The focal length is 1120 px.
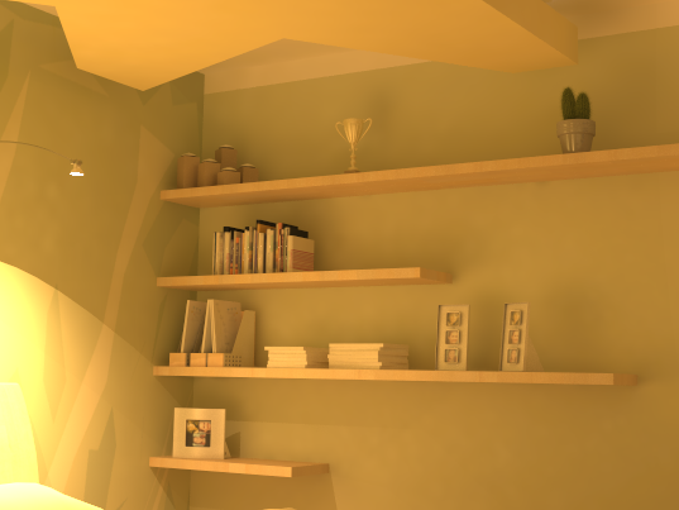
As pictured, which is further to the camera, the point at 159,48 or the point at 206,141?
the point at 206,141

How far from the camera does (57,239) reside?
4547 mm

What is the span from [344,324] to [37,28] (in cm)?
180

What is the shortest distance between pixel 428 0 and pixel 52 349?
208 centimetres

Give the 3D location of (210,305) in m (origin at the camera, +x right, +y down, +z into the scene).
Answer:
(-0.57, 0.22, 4.96)

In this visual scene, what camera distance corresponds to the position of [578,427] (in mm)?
4346

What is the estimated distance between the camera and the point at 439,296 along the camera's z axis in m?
4.69

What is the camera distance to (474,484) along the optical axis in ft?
14.9

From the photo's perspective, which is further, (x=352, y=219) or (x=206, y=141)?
(x=206, y=141)

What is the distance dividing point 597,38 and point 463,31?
0.79 m

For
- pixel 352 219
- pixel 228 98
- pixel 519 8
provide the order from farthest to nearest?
pixel 228 98 → pixel 352 219 → pixel 519 8

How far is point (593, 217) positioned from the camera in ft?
14.4

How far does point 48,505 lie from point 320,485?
1.60 metres

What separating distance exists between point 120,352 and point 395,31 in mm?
1905

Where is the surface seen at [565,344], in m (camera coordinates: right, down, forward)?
(0.88, 0.35, 4.40)

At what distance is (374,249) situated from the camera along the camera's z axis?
4.87 m

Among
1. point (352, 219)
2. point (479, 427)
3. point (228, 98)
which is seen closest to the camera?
point (479, 427)

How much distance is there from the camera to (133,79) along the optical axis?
15.2 feet

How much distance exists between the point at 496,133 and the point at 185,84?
1576mm

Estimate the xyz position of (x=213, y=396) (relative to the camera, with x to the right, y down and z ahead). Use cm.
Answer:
(-59, 66, 523)

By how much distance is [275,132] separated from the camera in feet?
17.1

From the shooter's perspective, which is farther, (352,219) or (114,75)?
(352,219)

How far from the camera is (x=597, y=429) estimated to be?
4308 millimetres
